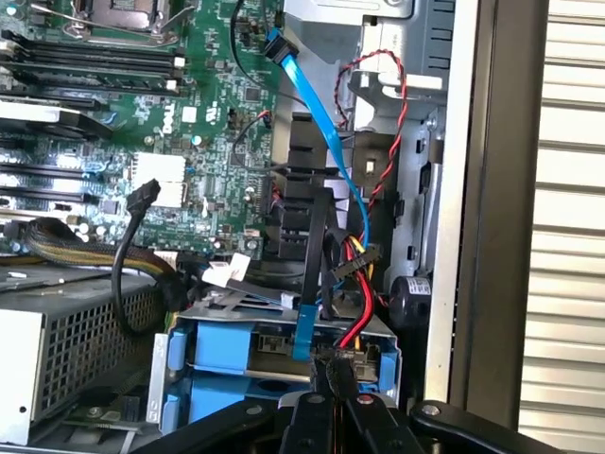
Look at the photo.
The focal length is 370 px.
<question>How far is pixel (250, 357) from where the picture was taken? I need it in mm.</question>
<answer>188 millimetres</answer>
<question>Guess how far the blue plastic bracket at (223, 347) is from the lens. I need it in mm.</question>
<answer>185 millimetres</answer>
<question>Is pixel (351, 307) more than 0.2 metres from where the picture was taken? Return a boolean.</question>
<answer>true</answer>
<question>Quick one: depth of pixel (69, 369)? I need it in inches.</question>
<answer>7.9 inches</answer>
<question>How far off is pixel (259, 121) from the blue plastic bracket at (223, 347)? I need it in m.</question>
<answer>0.209 metres</answer>
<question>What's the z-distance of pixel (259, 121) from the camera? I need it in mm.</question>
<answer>326 millimetres</answer>
